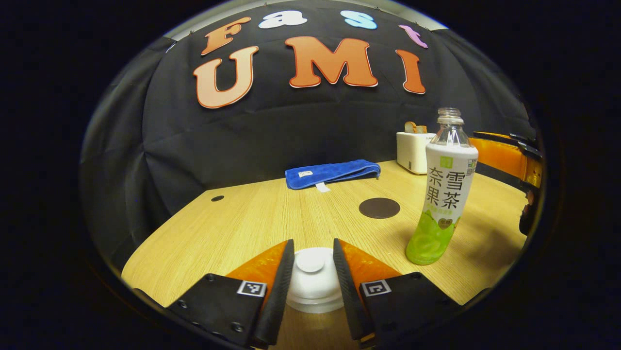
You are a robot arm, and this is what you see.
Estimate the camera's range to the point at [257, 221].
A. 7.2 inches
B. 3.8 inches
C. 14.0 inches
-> C
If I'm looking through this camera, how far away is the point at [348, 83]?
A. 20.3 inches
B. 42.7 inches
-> A
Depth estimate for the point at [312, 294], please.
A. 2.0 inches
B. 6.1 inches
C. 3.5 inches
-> C
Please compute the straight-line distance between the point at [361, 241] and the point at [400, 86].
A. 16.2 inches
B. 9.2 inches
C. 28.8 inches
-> C
